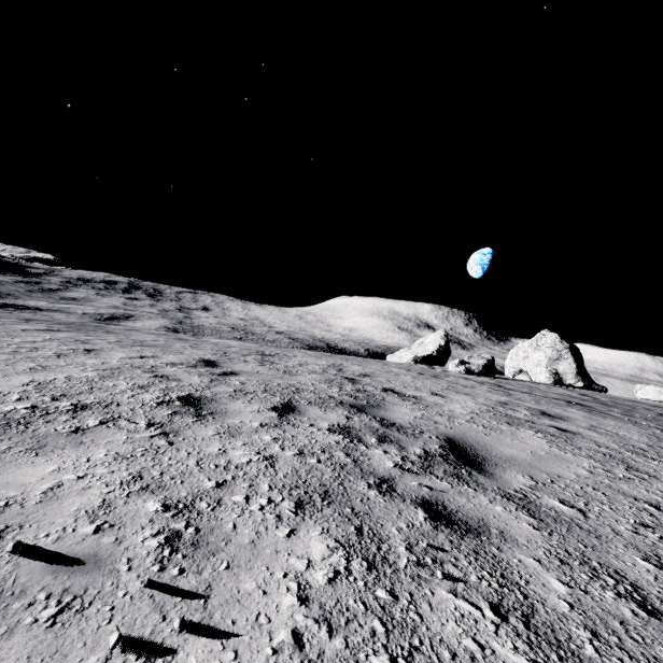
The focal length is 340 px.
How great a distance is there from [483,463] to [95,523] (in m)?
2.89

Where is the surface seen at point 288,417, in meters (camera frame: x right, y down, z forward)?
(-0.46, 0.93, 3.69)

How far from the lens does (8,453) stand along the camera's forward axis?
6.85ft

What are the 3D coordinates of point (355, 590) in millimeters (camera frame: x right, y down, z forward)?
(95, 1031, 1365)

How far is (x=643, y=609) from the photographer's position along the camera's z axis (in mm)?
1498

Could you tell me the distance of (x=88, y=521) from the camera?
157 centimetres

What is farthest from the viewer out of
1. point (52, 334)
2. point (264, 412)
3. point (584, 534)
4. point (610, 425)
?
point (52, 334)

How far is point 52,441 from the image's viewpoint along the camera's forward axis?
2.32 meters

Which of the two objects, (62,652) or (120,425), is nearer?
(62,652)

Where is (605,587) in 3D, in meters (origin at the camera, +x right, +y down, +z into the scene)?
(1.27, 1.19, 1.61)

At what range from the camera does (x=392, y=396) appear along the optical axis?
613 centimetres

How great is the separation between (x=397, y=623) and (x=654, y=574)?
5.02 feet

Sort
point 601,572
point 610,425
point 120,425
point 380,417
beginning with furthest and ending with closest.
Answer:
point 610,425 > point 380,417 > point 120,425 > point 601,572

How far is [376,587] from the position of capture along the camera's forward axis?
140 cm

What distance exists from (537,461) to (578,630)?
230 cm

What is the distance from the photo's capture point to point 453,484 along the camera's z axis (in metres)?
2.50

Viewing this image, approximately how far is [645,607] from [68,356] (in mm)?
6872

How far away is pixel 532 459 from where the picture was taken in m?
3.41

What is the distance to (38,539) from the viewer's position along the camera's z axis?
1.41 metres

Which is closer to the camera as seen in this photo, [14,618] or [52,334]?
[14,618]

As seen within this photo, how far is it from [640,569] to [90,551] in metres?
2.63

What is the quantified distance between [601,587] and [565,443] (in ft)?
10.2
